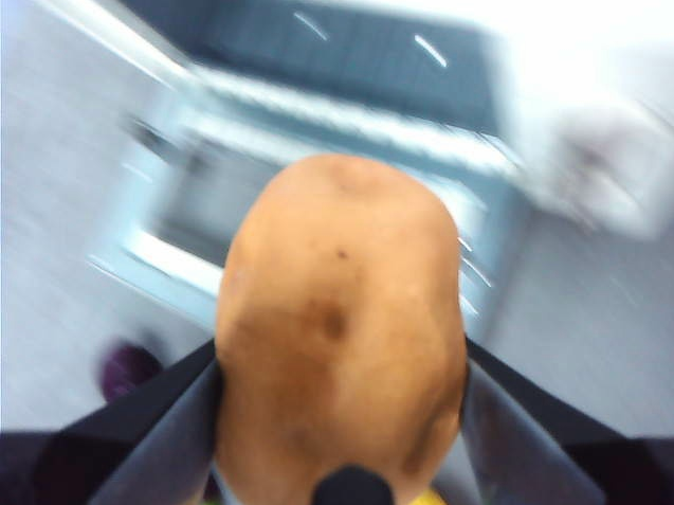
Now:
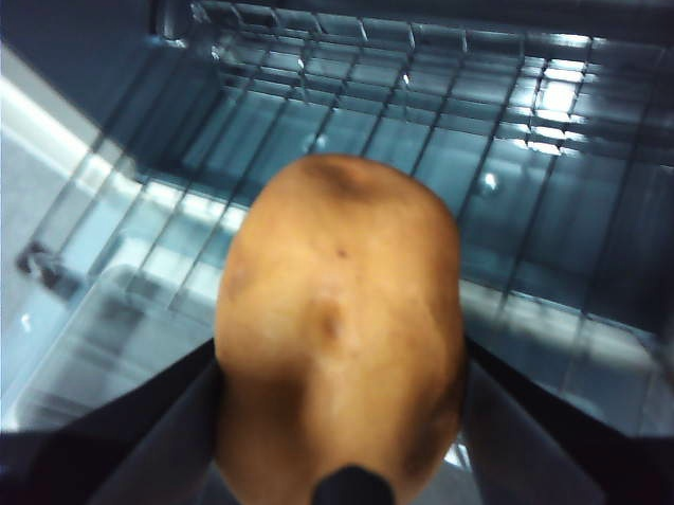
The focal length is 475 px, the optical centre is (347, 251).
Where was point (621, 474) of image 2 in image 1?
on the gripper
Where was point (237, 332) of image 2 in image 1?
moved
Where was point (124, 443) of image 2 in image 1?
on the gripper
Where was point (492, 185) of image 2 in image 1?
[446, 64]
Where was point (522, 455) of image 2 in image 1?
on the gripper
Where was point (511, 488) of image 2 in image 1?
on the gripper
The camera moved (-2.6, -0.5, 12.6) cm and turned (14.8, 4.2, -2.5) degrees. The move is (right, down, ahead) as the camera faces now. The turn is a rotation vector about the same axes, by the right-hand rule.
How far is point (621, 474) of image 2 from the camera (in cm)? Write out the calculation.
Same point in image 1: it moves with the camera, so can't triangulate
Estimated depth ≈ 6.6 cm
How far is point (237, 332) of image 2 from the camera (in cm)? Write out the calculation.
Same point in image 1: it moved, so can't triangulate
Estimated depth ≈ 9.6 cm
